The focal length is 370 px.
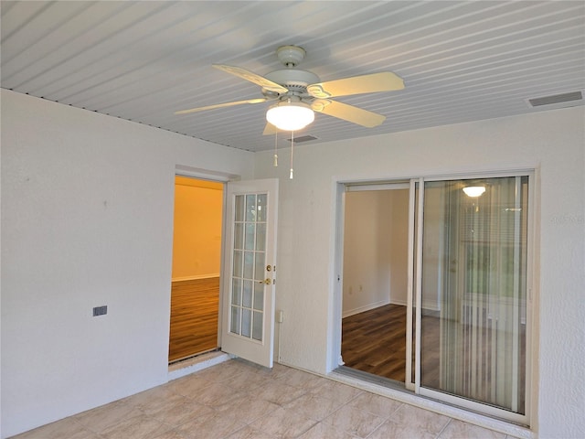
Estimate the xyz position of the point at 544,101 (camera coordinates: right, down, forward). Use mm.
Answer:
(1828, -852, 2680)

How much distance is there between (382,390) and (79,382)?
274 centimetres

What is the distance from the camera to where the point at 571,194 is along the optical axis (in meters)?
2.74

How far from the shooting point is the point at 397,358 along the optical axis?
4.52m

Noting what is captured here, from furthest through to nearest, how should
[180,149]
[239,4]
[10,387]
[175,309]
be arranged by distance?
[175,309]
[180,149]
[10,387]
[239,4]

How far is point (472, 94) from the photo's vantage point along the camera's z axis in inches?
102

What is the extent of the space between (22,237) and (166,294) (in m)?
1.41

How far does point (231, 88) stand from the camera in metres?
2.56

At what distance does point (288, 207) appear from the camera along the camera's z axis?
445 cm

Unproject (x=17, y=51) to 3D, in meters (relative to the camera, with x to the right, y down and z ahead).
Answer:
(-1.57, -0.96, 2.11)

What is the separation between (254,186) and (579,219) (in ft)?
9.78

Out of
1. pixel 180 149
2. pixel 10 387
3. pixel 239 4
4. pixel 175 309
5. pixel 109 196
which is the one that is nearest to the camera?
pixel 239 4

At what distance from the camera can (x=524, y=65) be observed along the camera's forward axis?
2102 mm

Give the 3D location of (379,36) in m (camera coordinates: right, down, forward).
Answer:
(0.43, -0.91, 1.83)

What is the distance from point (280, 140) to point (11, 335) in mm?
2966

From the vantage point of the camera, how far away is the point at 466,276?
3365 millimetres

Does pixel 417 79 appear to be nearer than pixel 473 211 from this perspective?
Yes

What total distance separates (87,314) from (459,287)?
3.31 metres

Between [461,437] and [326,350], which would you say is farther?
[326,350]

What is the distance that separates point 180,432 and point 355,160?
2935mm

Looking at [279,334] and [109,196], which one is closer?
[109,196]

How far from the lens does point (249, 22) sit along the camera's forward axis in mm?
1714

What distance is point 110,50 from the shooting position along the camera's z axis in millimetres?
2070
